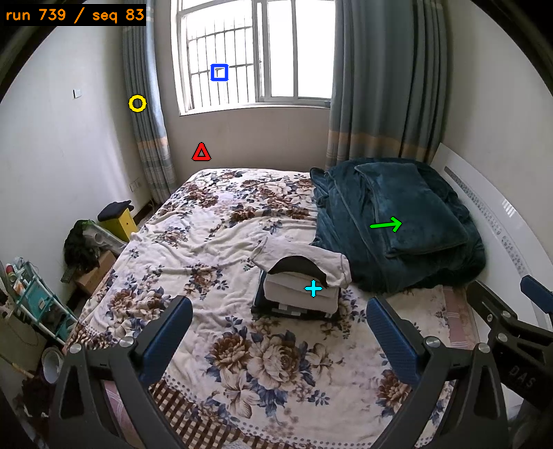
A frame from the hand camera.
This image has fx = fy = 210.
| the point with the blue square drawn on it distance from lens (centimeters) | 144.9 |
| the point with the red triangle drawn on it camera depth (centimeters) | 183.3 |
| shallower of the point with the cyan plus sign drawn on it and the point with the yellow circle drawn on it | point with the cyan plus sign drawn on it |
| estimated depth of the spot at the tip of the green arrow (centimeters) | 74.3 |
